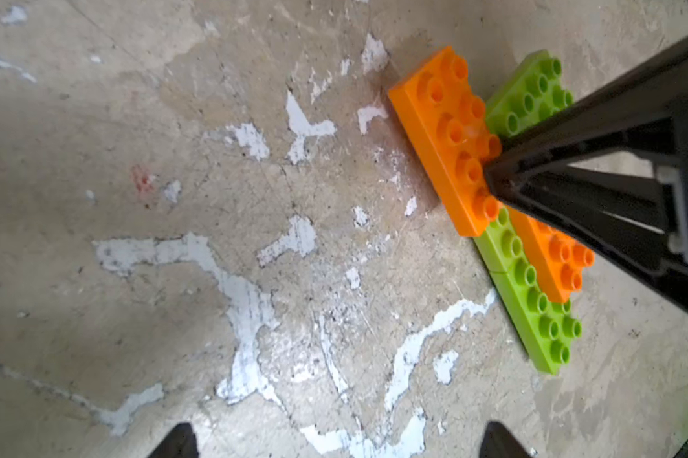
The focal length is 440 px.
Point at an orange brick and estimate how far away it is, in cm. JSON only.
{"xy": [441, 110], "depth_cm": 16.4}
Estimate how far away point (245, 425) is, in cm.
13.8
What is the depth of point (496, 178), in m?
0.167
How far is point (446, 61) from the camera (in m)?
0.166
